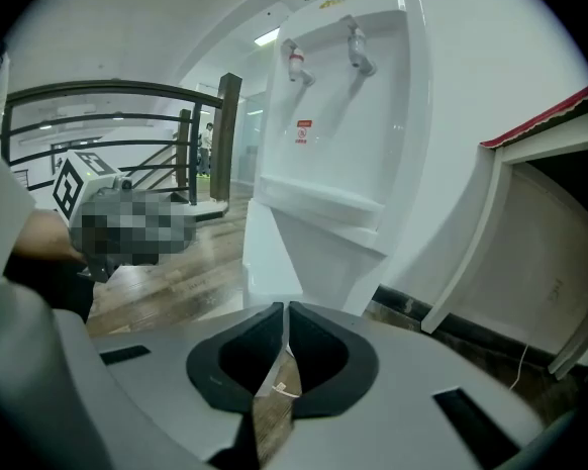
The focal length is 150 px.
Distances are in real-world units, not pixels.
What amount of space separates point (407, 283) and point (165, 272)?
1062 millimetres

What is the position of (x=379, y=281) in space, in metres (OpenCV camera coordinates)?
(0.135, 0.074, 0.221)

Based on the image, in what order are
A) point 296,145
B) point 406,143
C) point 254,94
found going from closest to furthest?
1. point 406,143
2. point 296,145
3. point 254,94

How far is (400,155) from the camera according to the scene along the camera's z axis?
142mm

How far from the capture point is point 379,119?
0.161m

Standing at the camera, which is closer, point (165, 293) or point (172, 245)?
point (172, 245)

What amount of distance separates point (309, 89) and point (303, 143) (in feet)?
0.344

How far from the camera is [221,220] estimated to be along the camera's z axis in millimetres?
1211

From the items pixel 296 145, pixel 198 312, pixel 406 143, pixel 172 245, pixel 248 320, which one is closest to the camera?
pixel 248 320

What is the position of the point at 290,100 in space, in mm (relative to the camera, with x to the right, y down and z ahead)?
(-4, -263, 239)

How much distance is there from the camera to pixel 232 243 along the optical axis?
0.920 meters

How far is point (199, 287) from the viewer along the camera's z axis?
55.0 cm

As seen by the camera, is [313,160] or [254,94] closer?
[313,160]

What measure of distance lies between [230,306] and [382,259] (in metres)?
0.525

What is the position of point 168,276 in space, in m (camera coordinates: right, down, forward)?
(-0.557, 0.189, 0.547)

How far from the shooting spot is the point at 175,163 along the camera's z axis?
1882 mm

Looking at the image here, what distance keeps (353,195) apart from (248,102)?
4631mm

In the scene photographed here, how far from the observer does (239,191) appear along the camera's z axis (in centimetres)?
258.5

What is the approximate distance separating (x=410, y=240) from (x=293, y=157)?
1.771 ft

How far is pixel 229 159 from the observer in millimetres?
1229

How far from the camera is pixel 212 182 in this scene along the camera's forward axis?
1.281m

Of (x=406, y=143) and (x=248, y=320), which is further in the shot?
(x=406, y=143)

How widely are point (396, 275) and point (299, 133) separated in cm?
63.5
